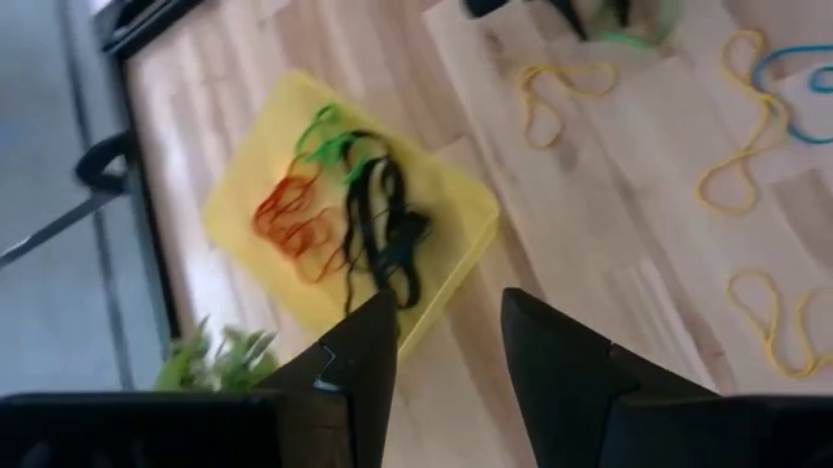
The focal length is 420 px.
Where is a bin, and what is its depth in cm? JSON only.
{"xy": [247, 207], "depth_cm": 48.2}
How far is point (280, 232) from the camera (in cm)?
46.1
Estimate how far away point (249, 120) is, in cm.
50.1
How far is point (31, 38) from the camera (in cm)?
222.8
